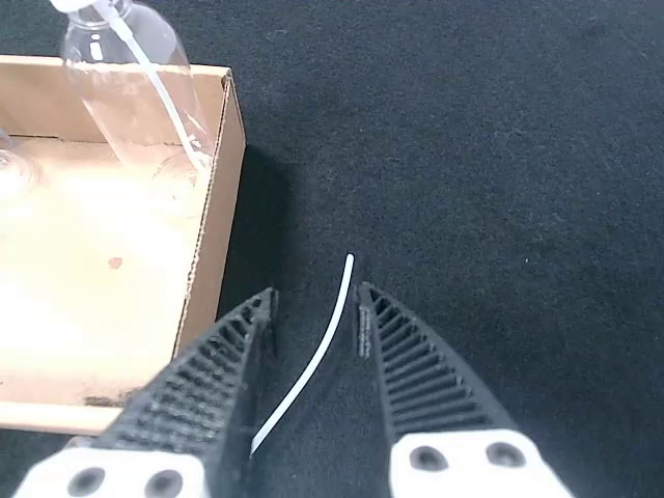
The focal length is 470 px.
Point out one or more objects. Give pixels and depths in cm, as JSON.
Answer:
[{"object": "thin white dip tube", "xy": [311, 364], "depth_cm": 19.8}]

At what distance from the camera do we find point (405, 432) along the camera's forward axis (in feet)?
0.279

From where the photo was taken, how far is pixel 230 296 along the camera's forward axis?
213mm

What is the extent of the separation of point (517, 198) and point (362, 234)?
0.078 m

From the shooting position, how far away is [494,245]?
8.67 inches

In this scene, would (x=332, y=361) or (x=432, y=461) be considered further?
(x=332, y=361)

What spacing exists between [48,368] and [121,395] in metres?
0.036

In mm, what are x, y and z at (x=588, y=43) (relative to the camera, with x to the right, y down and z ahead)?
(154, -117, 276)

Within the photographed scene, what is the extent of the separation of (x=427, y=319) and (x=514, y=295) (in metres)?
0.040

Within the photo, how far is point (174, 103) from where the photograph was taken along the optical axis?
6.75 inches

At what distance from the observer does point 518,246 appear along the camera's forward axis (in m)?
0.219

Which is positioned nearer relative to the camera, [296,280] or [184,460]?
[184,460]

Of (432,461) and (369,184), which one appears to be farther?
(369,184)

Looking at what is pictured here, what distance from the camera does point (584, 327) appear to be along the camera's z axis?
7.94 inches

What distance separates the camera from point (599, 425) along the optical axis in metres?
0.184

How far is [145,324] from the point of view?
0.684ft

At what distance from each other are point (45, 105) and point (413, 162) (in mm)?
187

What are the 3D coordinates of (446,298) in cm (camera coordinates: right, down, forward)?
(5.4, 2.4, 21.0)
